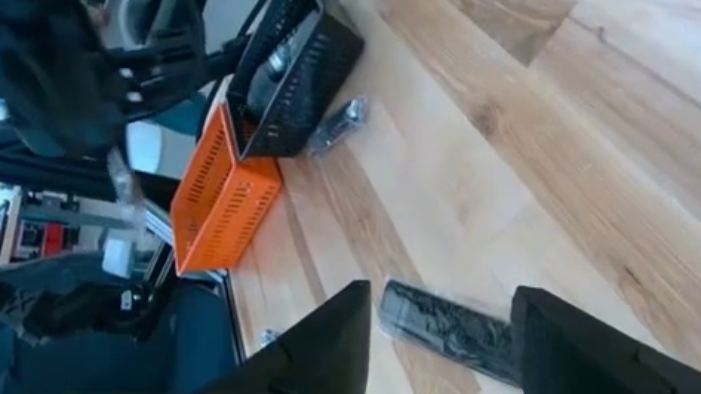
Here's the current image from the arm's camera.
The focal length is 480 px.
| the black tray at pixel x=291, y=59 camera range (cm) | 43.2 |
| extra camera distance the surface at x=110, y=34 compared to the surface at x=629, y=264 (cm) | 78.3 |
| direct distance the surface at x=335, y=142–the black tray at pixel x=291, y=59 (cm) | 8.7 |
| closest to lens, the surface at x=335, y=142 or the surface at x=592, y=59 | surface at x=592, y=59 |
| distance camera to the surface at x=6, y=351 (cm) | 136.1 |
